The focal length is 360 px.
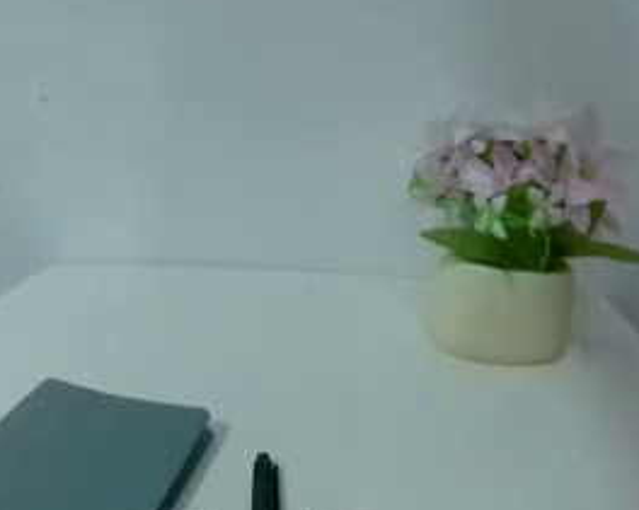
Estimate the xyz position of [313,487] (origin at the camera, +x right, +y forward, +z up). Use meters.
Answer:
(0.000, 0.174, -0.126)

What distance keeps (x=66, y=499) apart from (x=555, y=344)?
0.373 metres

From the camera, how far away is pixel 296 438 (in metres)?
0.207

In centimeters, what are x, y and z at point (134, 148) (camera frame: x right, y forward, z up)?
(-24.0, 45.2, 15.0)

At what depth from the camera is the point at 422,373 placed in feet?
0.898

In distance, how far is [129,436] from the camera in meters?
0.185

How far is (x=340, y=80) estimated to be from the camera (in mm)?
394

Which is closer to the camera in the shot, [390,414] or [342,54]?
[390,414]

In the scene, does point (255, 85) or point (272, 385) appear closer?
point (272, 385)

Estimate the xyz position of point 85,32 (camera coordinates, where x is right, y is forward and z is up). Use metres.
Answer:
(-0.293, 0.406, 0.312)

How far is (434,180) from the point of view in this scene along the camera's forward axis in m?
0.307

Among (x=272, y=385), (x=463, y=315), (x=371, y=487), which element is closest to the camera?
(x=371, y=487)

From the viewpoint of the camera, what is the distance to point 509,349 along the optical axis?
0.919 ft

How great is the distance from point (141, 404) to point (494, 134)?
13.63 inches

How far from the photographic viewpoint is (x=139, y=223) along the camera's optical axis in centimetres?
48.6

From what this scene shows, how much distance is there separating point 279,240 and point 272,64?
207 millimetres

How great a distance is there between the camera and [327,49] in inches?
15.20

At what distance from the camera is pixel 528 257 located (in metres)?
0.273

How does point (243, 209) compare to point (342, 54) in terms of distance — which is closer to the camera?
point (342, 54)

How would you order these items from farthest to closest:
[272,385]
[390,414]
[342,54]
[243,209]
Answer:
[243,209] > [342,54] > [272,385] > [390,414]

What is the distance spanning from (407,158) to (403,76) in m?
0.087

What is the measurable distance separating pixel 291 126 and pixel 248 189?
92 mm

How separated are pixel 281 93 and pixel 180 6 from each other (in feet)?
0.541
